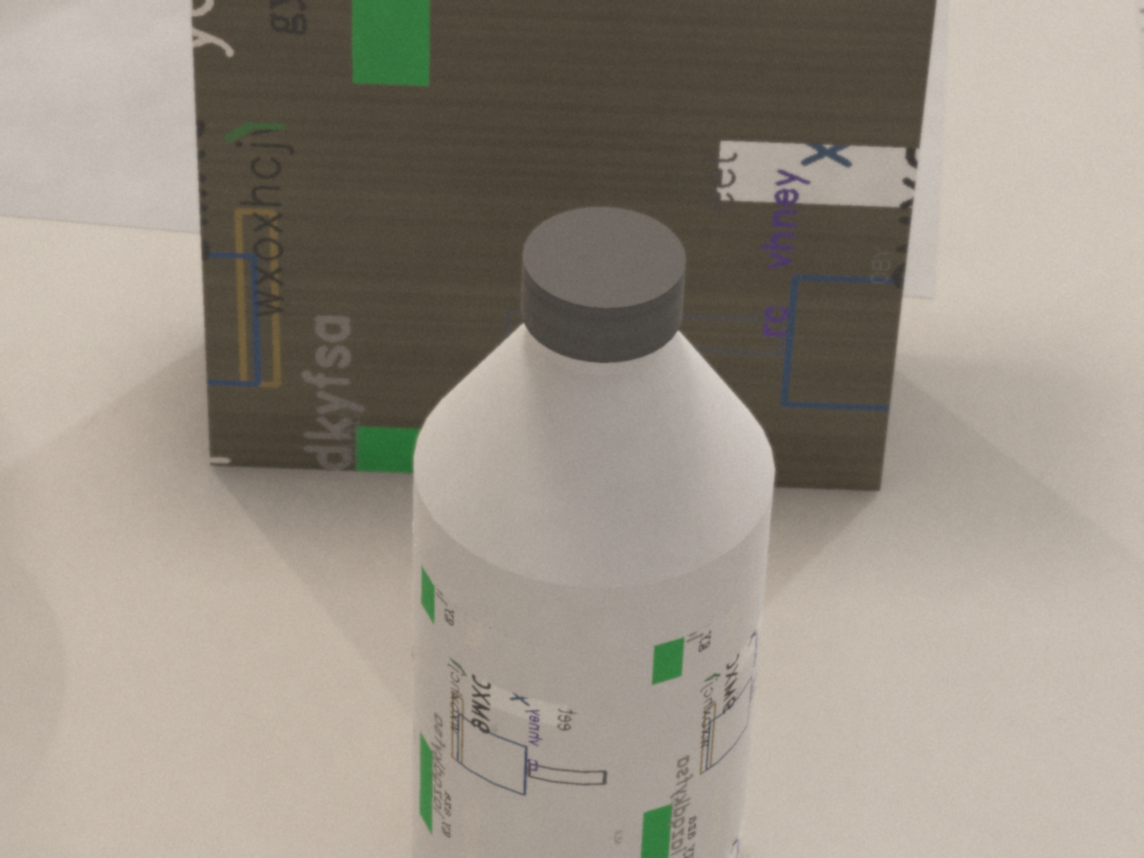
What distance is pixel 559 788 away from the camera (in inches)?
28.54

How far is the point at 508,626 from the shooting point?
70.1cm

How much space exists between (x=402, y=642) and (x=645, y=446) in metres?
0.170

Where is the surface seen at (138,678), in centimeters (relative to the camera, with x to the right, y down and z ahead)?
(-9.7, 5.6, 83.1)

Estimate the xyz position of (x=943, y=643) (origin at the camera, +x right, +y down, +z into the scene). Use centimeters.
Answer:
(8.5, 4.9, 84.8)

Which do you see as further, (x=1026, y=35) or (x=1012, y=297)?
(x=1026, y=35)

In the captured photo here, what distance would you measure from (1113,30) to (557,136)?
27.0 centimetres

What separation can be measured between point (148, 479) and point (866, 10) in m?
0.211

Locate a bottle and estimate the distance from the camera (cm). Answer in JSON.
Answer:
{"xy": [588, 571], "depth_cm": 68.9}

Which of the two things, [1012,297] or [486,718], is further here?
[1012,297]

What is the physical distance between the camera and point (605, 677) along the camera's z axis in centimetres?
70.5

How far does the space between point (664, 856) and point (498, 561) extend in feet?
0.280

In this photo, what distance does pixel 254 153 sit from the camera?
2.705 ft

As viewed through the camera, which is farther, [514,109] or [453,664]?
[514,109]

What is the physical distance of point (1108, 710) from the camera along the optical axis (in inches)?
32.81

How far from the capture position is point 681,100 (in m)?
0.813

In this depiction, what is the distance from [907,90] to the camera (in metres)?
0.809

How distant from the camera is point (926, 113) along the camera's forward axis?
1.003 metres
